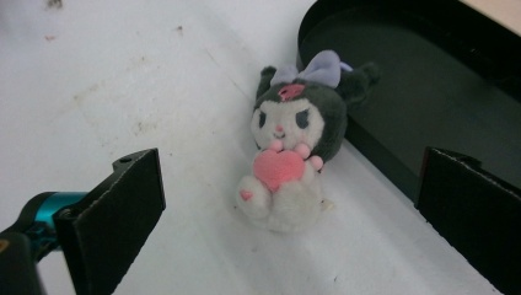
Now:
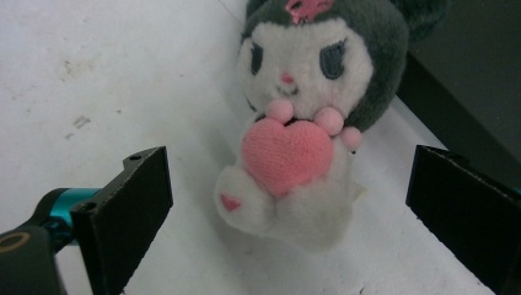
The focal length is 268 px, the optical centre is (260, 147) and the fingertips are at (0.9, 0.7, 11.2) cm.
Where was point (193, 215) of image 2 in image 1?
[217, 222]
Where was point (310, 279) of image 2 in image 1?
[298, 270]
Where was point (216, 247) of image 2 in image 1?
[232, 246]
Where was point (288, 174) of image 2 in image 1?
[279, 175]
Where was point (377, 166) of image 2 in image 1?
[342, 191]
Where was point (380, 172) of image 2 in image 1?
[344, 195]
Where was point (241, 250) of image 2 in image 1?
[249, 247]
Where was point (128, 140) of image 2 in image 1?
[175, 172]
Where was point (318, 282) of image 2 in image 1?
[304, 271]
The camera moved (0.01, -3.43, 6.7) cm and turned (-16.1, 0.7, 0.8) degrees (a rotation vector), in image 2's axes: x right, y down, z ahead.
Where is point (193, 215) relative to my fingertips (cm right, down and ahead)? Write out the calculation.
Match in image 1: (217, 222)
Lens distortion: small
With the camera's turn undone = (217, 222) rotated by (16.1, -0.7, -0.8) degrees = (216, 145)
Shift in y = 145 − 215 = -70 px
Pixels from centre = 145 − 147 = -2 px
Depth = (focal length × move down − pixels from centre × move ahead) / shift = (268 × (-3.43) − (-2) × 6.7) / (-70) = (-919.24 − (-13.4)) / (-70) = -905.84 / (-70) = 12.9 cm
Right of the camera = (x − centre x) × depth / focal length = (193 − 260) × 12.9 / 268 = -3.2 cm
Down from the camera = (y − centre y) × depth / focal length = (215 − 147) × 12.9 / 268 = 3.3 cm
From the fingertips = (right, down, depth) − fingertips = (-3.2, 3.3, 12.9) − (0.9, 0.7, 11.2) = (-4.1, 2.6, 1.7) cm
Between the fingers? no
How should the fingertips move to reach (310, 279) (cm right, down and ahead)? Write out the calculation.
Match in image 1: (298, 270)
Lens distortion: small
With the camera's turn undone = (298, 270) rotated by (16.1, -0.7, -0.8) degrees = (293, 187)
Shift in y = 187 − 279 = -92 px
Pixels from centre = 187 − 147 = 40 px
Depth = (focal length × move down − pixels from centre × move ahead) / shift = (268 × (-3.43) − 40 × 6.7) / (-92) = (-919.24 − 268) / (-92) = -1187.24 / (-92) = 12.9 cm
Right of the camera = (x − centre x) × depth / focal length = (310 − 260) × 12.9 / 268 = 2.4 cm
Down from the camera = (y − centre y) × depth / focal length = (279 − 147) × 12.9 / 268 = 6.4 cm
From the fingertips = (right, down, depth) − fingertips = (2.4, 6.4, 12.9) − (0.9, 0.7, 11.2) = (1.5, 5.7, 1.7) cm
Between the fingers? no
